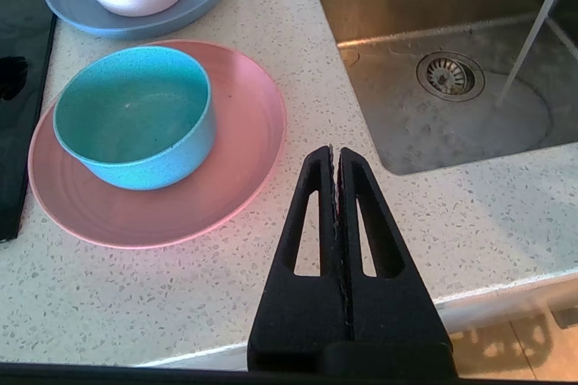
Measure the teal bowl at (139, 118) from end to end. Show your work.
Physical size: about 11.5 cm
Endpoints: (54, 131), (212, 108)
Apparent size = sqrt((212 - 54)^2 + (131 - 108)^2) = 160 px
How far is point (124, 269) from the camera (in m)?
0.28
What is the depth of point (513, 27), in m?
0.74
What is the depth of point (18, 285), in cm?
27.4
